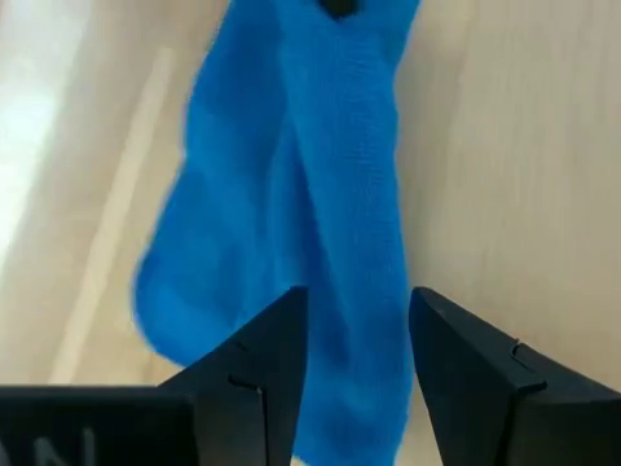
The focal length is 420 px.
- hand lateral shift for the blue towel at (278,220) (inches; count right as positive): -1
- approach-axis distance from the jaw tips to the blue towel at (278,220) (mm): 27
